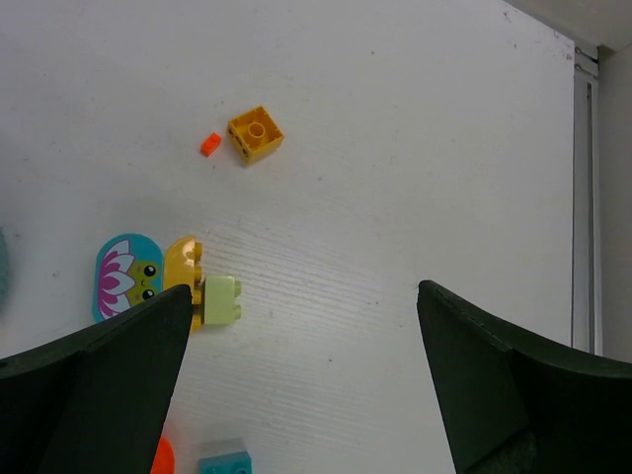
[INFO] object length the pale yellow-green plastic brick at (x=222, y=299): 32 mm.
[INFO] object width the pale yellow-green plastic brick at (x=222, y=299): 21 mm.
